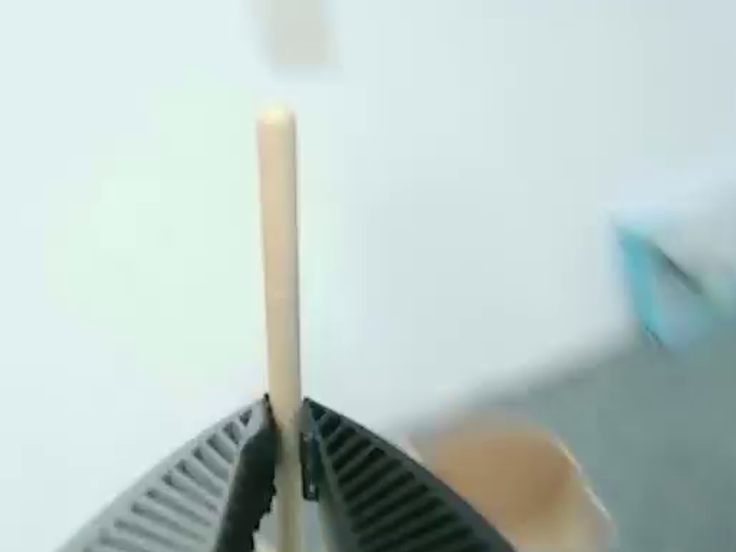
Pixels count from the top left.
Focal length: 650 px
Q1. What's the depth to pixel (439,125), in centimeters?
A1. 51.0

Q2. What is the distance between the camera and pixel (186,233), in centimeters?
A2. 45.1

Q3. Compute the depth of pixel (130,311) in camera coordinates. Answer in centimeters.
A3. 45.5

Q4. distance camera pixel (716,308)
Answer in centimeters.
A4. 61.6

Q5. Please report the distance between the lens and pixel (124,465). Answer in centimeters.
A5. 49.5

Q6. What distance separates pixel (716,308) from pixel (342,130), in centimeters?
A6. 38.6

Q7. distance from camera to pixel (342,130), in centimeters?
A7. 48.0

